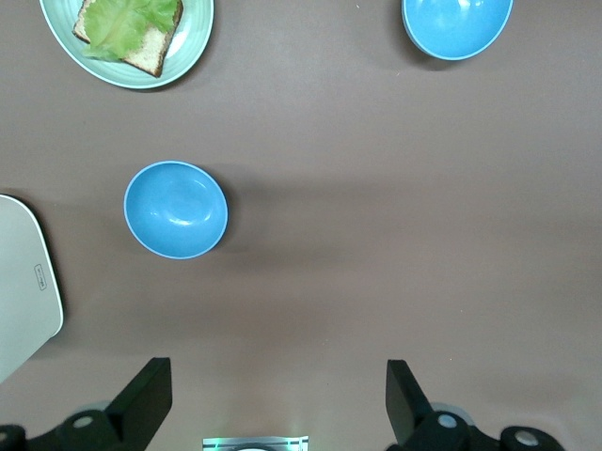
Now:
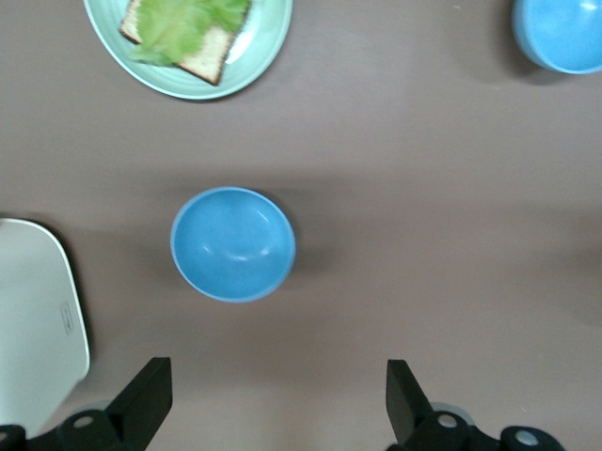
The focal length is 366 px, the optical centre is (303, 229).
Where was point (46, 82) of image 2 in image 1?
[15, 75]
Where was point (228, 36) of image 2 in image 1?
[163, 35]
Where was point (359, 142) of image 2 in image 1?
[283, 122]
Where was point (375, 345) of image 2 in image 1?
[311, 301]
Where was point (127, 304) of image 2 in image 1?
[93, 267]
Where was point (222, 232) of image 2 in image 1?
[170, 201]
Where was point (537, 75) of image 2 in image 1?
[432, 62]
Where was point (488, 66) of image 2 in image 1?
[388, 55]
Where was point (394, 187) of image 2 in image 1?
[316, 161]
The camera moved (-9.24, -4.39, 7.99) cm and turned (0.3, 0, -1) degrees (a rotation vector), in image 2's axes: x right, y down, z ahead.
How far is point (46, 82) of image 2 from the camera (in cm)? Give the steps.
Same point in image 1: (15, 75)
Lens distortion: small
Without the rotation = (15, 75) rotated by (-0.3, 0, 1) degrees = (18, 72)
Shift in x = 18 - 46 = -28 px
Pixels from centre = 18 - 303 = -285 px
Depth = (focal length * move right - pixels from centre * move ahead) / shift = (366 * (-9.24) - (-285) * 7.99) / (-28) = (-3381.84 - (-2277.15)) / (-28) = -1104.69 / (-28) = 39.5 cm
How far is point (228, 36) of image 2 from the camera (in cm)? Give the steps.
Same point in image 1: (163, 35)
Lens distortion: small
Without the rotation = (163, 35) rotated by (-0.3, 0, 1) degrees = (167, 35)
Shift in x = 167 - 228 = -61 px
Pixels from centre = 167 - 303 = -136 px
Depth = (focal length * move right - pixels from centre * move ahead) / shift = (366 * (-9.24) - (-136) * 7.99) / (-61) = (-3381.84 - (-1086.64)) / (-61) = -2295.2 / (-61) = 37.6 cm
